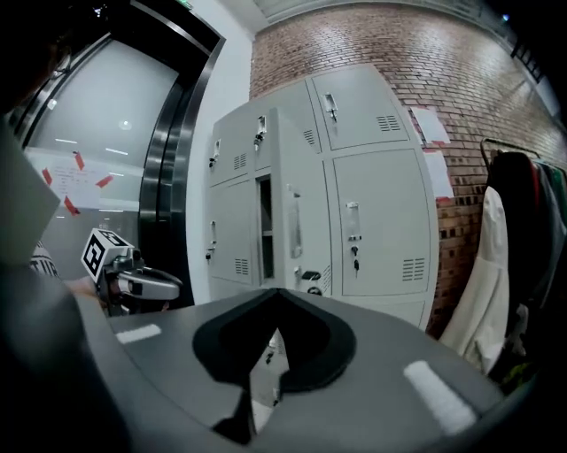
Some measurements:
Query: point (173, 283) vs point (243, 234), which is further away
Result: point (243, 234)
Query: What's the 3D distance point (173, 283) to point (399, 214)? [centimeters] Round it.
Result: 52
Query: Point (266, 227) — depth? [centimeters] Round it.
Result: 51
